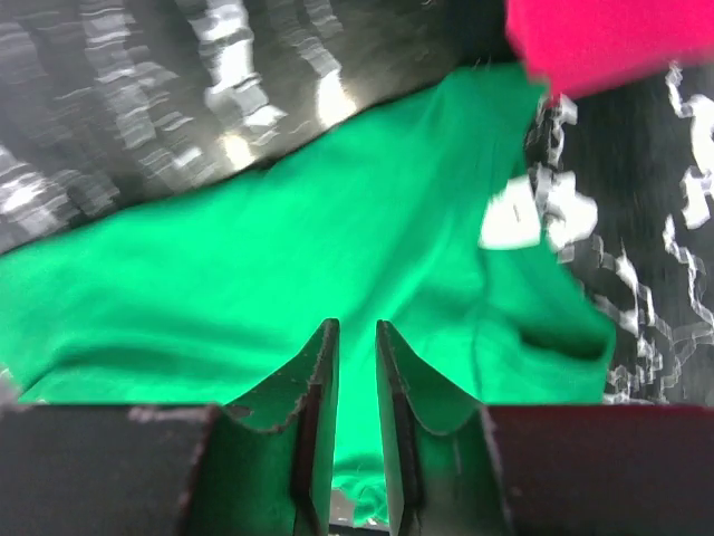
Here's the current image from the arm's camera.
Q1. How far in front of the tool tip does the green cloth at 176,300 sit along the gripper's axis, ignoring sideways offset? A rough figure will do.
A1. Roughly 0.11 metres ahead of the tips.

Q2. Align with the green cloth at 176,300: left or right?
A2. From what I can see, left.

